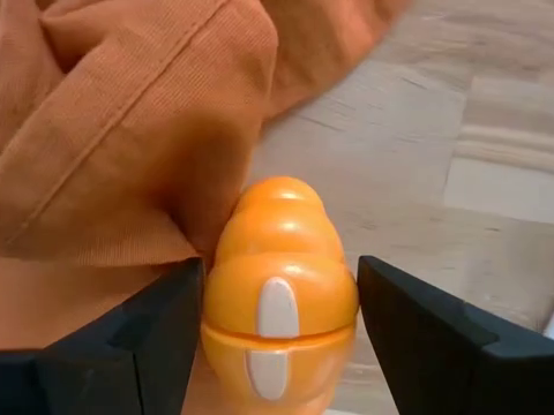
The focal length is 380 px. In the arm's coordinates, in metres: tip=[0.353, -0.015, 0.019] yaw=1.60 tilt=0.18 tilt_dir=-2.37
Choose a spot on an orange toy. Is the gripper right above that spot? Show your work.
Orange toy: at (282, 293)
Going straight down, the gripper lands at: (286, 271)
Offset right in the image ≈ 0.000 m
Offset up in the image ≈ 0.004 m
Image right, in the arm's axes = (cos(yaw), sin(yaw)) = (cos(1.60), sin(1.60)) = (-0.029, 1.000)
Image up, in the arm's axes = (-sin(yaw), cos(yaw)) = (-1.000, -0.029)
Move = offset right × image right + offset up × image up = 0.000 × (-0.029, 1.000) + 0.004 × (-1.000, -0.029) = (-0.004, 0.000) m
Target = tip + move = (0.353, -0.015) + (-0.004, 0.000) = (0.349, -0.015) m
Distance to move = √((-0.004)² + 0.000²) = 0.004 m
Lined up (within 0.02 m)? 0.004 < 0.02, so yes
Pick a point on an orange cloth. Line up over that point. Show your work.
Orange cloth: at (133, 88)
Going straight down, the gripper lands at: (286, 271)
Offset right in the image ≈ -0.034 m
Offset up in the image ≈ 0.049 m
Image right, in the arm's axes = (cos(yaw), sin(yaw)) = (cos(1.60), sin(1.60)) = (-0.029, 1.000)
Image up, in the arm's axes = (-sin(yaw), cos(yaw)) = (-1.000, -0.029)
Move = offset right × image right + offset up × image up = -0.034 × (-0.029, 1.000) + 0.049 × (-1.000, -0.029) = (-0.048, -0.035) m
Target = tip + move = (0.353, -0.015) + (-0.048, -0.035) = (0.305, -0.050) m
Distance to move = √((-0.048)² + (-0.035)²) = 0.059 m
Lined up to begin with (within 0.02 m)? 0.059 ≥ 0.02, so no
